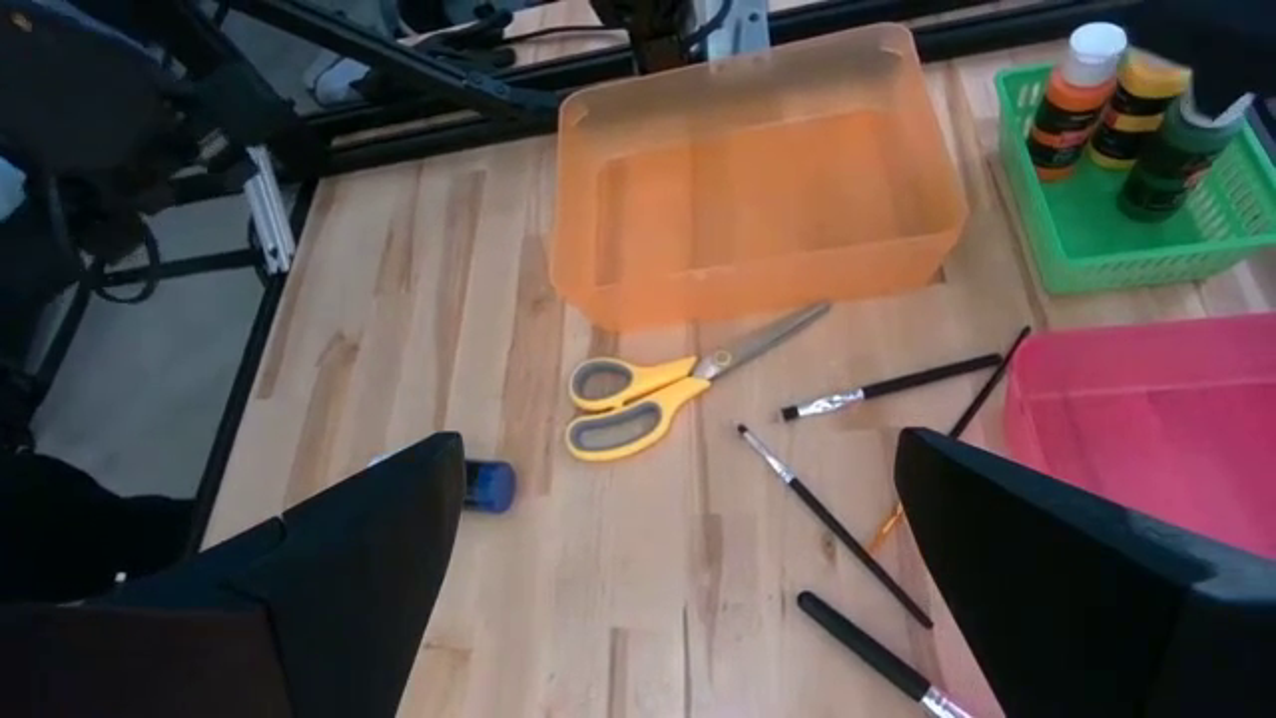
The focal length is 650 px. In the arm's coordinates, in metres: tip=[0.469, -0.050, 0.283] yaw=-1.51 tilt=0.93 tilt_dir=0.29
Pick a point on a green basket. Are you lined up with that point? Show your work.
Green basket: pixel (1167, 252)
Where the gripper would land if lowered straight down: (813, 651)
Gap right in the image ≈ 0.210 m
Gap up in the image ≈ 0.181 m
Image right, in the arm's axes = (cos(yaw), sin(yaw)) = (cos(-1.51), sin(-1.51)) = (0.061, -0.998)
Image up, in the arm's axes = (-sin(yaw), cos(yaw)) = (0.998, 0.061)
Move = gap right × image right + gap up × image up = 0.210 × (0.061, -0.998) + 0.181 × (0.998, 0.061) = (0.193, -0.199) m
Target = tip + move = (0.469, -0.050) + (0.193, -0.199) = (0.662, -0.249) m
Length of the move = √(0.193² + (-0.199)²) = 0.277 m
Lined up (within 0.02 m)? 0.277 ≥ 0.02, so no
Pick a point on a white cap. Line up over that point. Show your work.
White cap: pixel (1097, 42)
Where the gripper would land if lowered straight down: (813, 651)
Gap right in the image ≈ 0.199 m
Gap up in the image ≈ 0.288 m
Image right, in the arm's axes = (cos(yaw), sin(yaw)) = (cos(-1.51), sin(-1.51)) = (0.061, -0.998)
Image up, in the arm's axes = (-sin(yaw), cos(yaw)) = (0.998, 0.061)
Move = gap right × image right + gap up × image up = 0.199 × (0.061, -0.998) + 0.288 × (0.998, 0.061) = (0.300, -0.181) m
Target = tip + move = (0.469, -0.050) + (0.300, -0.181) = (0.769, -0.231) m
Length of the move = √(0.300² + (-0.181)²) = 0.350 m
Lined up before the move (within 0.02 m)? 0.350 ≥ 0.02, so no
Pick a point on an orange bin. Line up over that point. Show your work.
Orange bin: pixel (760, 190)
Where the gripper would land if lowered straight down: (813, 651)
Gap right in the image ≈ 0.003 m
Gap up in the image ≈ 0.319 m
Image right, in the arm's axes = (cos(yaw), sin(yaw)) = (cos(-1.51), sin(-1.51)) = (0.061, -0.998)
Image up, in the arm's axes = (-sin(yaw), cos(yaw)) = (0.998, 0.061)
Move = gap right × image right + gap up × image up = 0.003 × (0.061, -0.998) + 0.319 × (0.998, 0.061) = (0.319, 0.016) m
Target = tip + move = (0.469, -0.050) + (0.319, 0.016) = (0.788, -0.034) m
Length of the move = √(0.319² + 0.016²) = 0.319 m
Lined up before the move (within 0.02 m)? 0.319 ≥ 0.02, so no
